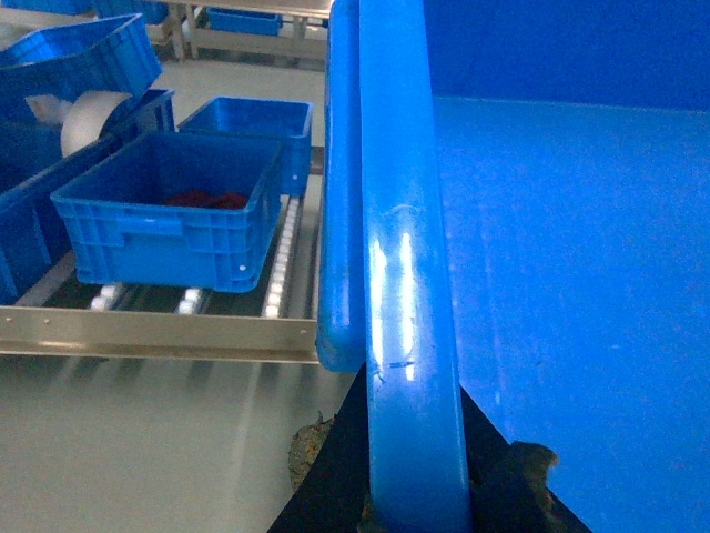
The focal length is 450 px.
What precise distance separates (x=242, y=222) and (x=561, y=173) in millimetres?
549

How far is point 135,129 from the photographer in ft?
3.516

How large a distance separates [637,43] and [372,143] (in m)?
0.278

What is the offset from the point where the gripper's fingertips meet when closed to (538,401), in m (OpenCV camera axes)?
(0.080, 0.042, 0.128)

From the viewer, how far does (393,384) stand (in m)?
0.072

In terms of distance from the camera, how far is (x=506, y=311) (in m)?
0.247

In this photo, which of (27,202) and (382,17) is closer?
(382,17)

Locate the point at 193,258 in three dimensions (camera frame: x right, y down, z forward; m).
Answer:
(-0.295, -0.030, 0.768)

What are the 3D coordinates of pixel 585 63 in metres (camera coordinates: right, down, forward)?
(0.141, -0.136, 0.285)

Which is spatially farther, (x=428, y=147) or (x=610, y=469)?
(x=610, y=469)

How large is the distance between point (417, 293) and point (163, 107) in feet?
4.473

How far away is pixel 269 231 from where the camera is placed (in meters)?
0.936

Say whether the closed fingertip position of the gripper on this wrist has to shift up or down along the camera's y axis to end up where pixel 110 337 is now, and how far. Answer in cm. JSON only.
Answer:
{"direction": "down", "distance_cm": 8.2}

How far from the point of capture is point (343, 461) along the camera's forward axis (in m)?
0.065

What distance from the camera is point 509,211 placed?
0.271 metres

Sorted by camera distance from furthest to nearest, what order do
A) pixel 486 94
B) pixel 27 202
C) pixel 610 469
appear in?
pixel 27 202, pixel 486 94, pixel 610 469

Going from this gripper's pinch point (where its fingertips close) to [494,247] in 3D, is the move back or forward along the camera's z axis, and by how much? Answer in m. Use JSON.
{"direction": "forward", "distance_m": 0.161}

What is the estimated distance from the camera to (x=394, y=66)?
0.095m

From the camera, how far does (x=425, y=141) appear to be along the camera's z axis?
0.088 metres

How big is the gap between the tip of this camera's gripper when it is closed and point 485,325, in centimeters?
15.2

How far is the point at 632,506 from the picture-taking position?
0.687 feet

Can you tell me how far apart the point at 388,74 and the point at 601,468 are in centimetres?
21.4

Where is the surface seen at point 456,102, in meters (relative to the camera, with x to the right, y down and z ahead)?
(0.061, -0.116, 0.300)

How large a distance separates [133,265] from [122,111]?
1.691ft

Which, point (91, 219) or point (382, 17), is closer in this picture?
point (382, 17)

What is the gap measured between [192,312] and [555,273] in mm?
668

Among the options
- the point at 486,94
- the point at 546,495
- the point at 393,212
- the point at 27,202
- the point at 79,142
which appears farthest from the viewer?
the point at 79,142
